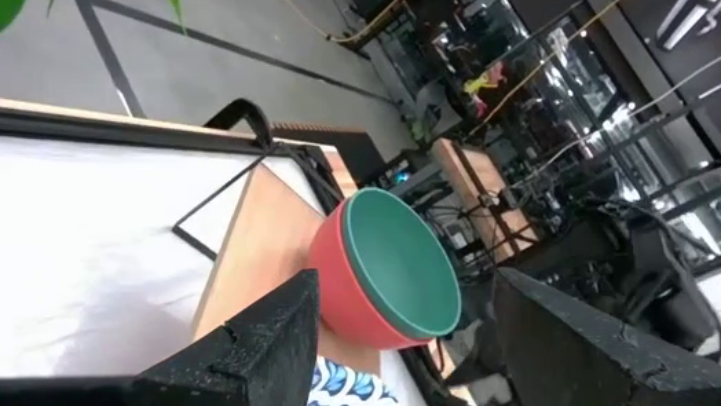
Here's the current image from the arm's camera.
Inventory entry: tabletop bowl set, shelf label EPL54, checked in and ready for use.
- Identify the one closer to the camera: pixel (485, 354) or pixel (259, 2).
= pixel (485, 354)
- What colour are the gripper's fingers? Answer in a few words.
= Black or dark grey.
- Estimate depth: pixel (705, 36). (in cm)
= 368.5
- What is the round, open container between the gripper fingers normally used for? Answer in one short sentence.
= It is a bowl, normally used for holding or serving food.
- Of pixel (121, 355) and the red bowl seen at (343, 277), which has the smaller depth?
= red bowl seen at (343, 277)
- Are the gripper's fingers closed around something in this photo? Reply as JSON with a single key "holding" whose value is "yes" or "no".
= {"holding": "no"}
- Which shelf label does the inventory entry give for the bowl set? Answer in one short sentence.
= The shelf label for the bowl set is EPL54.
